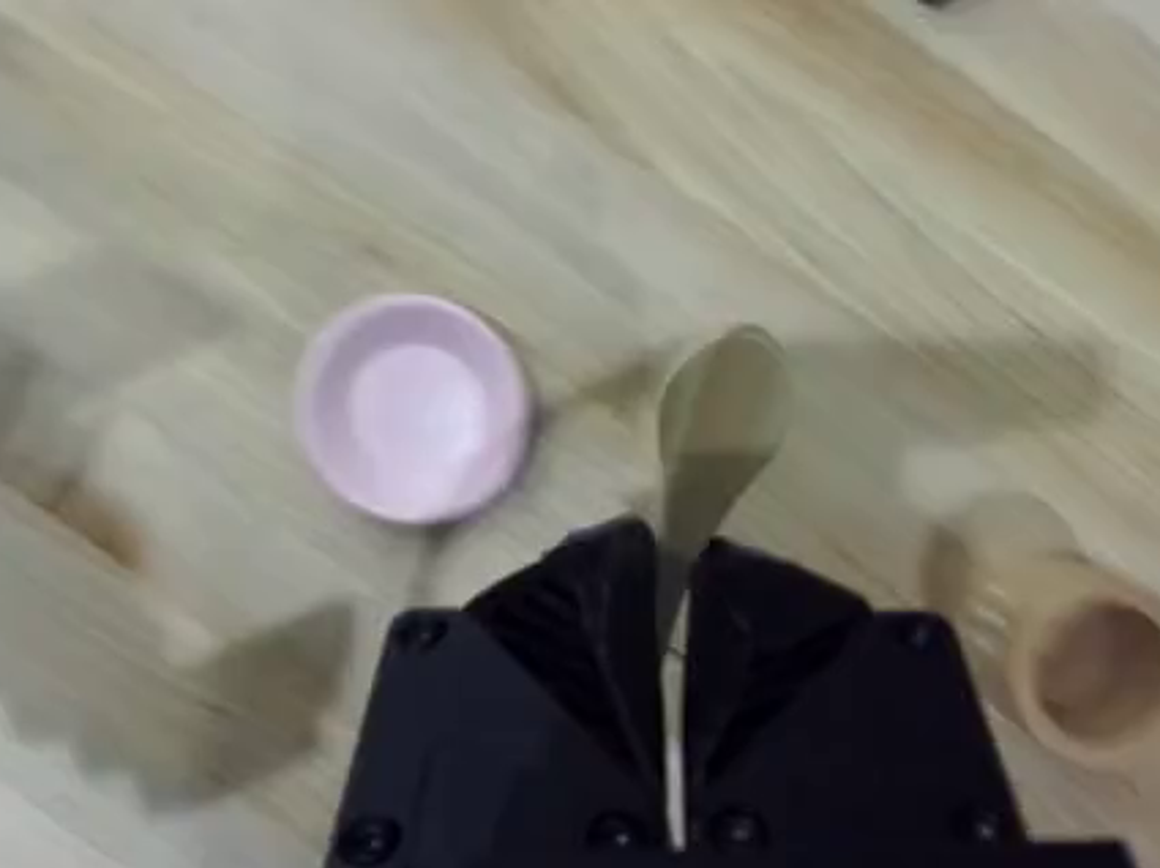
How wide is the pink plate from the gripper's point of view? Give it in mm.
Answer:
82
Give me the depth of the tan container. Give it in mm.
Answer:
323
